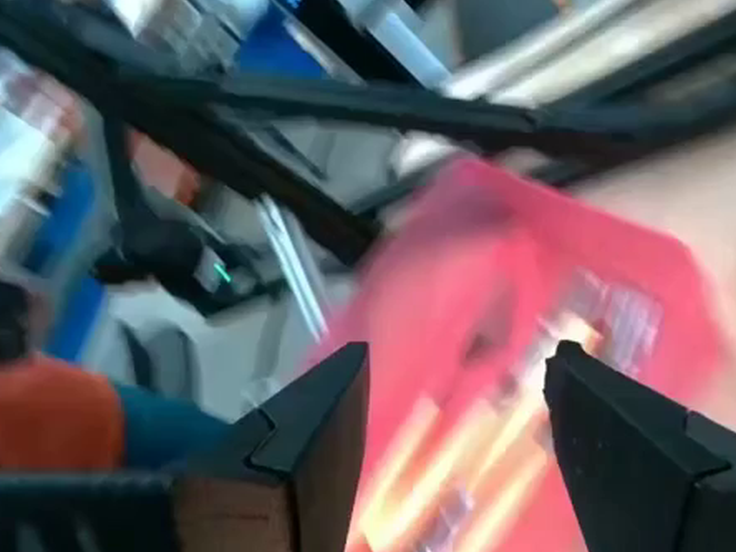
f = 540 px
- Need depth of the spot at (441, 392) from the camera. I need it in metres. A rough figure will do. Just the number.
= 0.34
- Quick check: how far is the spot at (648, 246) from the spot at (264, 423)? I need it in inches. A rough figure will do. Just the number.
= 8
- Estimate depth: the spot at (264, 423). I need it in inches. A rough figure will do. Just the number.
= 3
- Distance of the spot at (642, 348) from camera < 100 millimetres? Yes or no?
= No.
